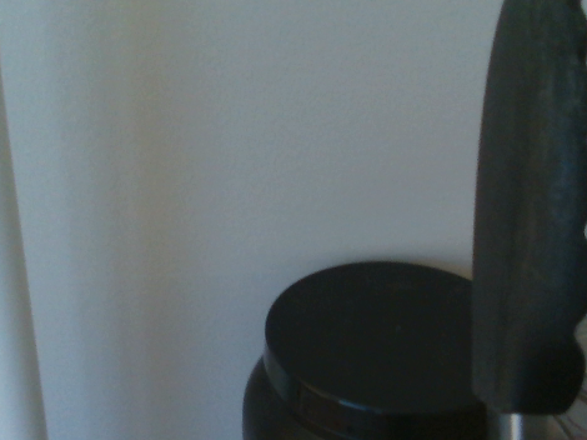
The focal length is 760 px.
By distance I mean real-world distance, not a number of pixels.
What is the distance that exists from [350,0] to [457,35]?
0.049 meters

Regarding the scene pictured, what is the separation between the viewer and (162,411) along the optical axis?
403mm

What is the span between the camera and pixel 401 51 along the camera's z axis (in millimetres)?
320

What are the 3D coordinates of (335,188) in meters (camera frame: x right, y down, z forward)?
(0.019, -0.015, 0.349)

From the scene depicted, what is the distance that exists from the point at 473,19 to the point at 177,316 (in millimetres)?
195

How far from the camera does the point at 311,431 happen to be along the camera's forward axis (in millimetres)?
278

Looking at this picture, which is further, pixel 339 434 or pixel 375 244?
pixel 375 244

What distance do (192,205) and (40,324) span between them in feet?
0.318

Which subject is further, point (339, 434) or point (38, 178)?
point (38, 178)

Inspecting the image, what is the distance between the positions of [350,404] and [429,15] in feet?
0.529

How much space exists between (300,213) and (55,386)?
6.10 inches

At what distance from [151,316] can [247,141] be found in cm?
10.3

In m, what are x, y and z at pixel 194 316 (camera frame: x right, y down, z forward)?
(-0.049, 0.048, 0.375)

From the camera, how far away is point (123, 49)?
1.012ft

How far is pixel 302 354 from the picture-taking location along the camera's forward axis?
28.5cm

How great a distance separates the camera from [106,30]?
0.999 ft

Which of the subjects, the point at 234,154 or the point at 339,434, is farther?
the point at 234,154

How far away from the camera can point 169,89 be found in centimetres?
31.8

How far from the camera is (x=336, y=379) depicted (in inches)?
10.81

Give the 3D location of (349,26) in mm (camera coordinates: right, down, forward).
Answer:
(23, -79, 313)

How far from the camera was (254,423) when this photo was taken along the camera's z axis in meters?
0.300
